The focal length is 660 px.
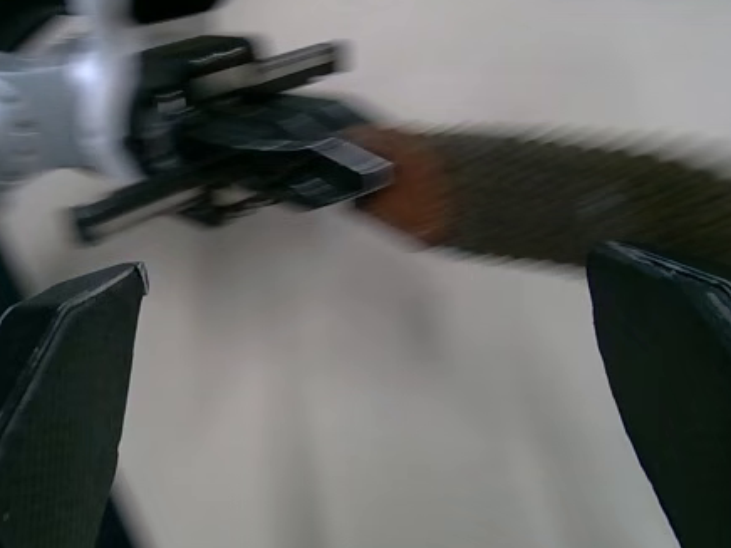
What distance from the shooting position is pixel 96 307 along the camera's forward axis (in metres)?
0.08

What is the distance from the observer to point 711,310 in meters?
0.07

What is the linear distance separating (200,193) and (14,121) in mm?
95

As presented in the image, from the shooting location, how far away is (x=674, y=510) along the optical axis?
3.11 inches

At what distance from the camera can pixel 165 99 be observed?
0.22 meters

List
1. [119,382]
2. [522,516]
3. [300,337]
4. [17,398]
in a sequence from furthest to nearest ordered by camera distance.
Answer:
[300,337]
[522,516]
[119,382]
[17,398]

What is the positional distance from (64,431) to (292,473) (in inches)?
6.44

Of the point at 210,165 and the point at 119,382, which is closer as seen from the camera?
the point at 119,382

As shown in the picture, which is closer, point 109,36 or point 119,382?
point 119,382

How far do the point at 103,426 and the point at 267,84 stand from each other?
0.17m

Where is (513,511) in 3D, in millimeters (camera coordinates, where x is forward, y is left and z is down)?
(182, -39, 63)

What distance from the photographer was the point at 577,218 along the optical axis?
0.12 meters

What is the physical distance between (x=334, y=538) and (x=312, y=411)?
1.73 inches

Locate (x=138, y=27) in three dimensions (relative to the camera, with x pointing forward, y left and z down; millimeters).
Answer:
(219, 80, -86)

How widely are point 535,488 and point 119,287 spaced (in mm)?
134

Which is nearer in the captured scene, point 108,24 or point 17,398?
point 17,398

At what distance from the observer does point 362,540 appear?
0.20m

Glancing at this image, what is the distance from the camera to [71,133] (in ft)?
0.87

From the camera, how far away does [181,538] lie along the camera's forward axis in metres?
0.23

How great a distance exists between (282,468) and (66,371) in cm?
16.7

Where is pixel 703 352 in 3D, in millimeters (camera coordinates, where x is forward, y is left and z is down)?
(70, -35, 8)

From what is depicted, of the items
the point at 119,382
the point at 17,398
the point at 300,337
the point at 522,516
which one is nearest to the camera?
the point at 17,398

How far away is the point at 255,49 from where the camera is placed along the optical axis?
9.26 inches
